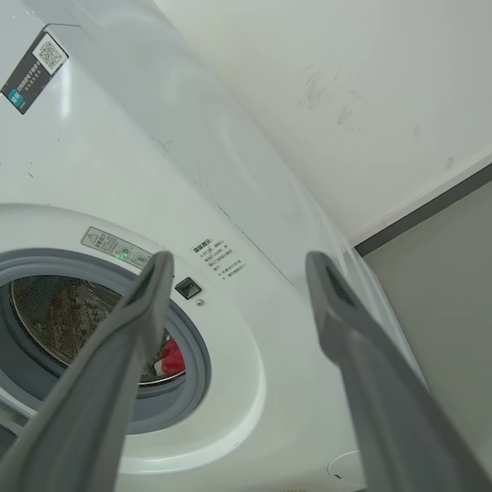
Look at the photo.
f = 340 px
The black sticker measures 3 cm across.
